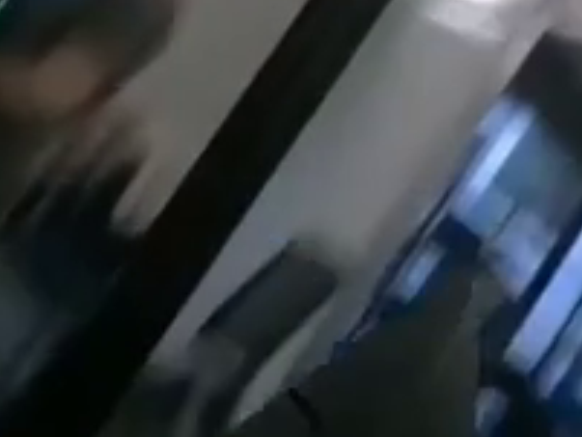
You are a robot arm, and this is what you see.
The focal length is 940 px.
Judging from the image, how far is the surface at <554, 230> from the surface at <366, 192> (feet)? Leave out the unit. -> 2.7
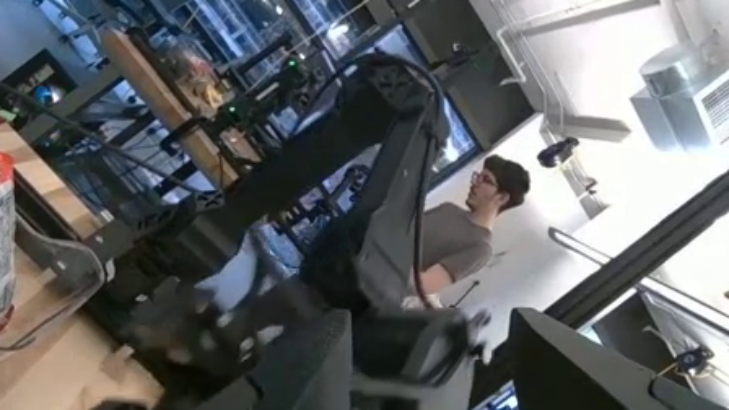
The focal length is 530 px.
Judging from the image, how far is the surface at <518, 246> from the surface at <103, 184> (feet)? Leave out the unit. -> 12.1
